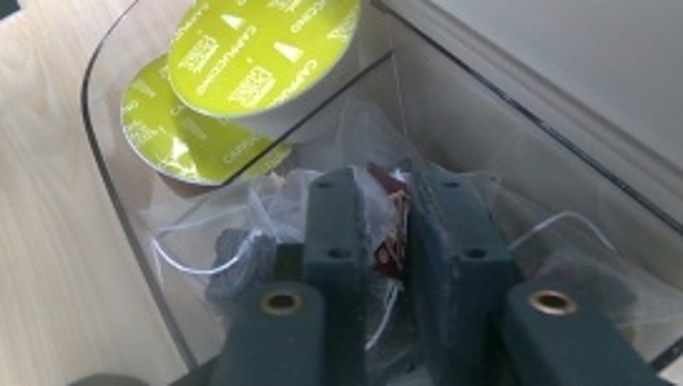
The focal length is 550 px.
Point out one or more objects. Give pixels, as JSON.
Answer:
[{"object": "clear-wrapped tea bag", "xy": [387, 226]}]

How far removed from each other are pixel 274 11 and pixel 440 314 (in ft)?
0.30

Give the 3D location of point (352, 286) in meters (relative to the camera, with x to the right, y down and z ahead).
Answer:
(0.002, 0.013, 0.075)

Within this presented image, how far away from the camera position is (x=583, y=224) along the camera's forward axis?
0.335ft

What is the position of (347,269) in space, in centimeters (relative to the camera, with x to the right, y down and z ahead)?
(0.1, 1.0, 7.5)

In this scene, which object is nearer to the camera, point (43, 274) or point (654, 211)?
point (654, 211)

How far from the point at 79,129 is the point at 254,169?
0.723 ft

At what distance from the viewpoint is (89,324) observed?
0.24m

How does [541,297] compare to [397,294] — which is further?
[397,294]

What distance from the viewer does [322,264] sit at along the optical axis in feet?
0.25

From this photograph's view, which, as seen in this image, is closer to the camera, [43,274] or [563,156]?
[563,156]

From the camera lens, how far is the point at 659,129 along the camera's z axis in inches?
3.03

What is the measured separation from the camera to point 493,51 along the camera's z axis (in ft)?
0.34

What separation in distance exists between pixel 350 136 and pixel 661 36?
0.08 meters

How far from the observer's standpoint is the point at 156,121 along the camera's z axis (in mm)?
154

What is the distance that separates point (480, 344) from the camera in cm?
7.6

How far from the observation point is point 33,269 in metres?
0.26

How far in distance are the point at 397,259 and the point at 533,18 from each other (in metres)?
0.05
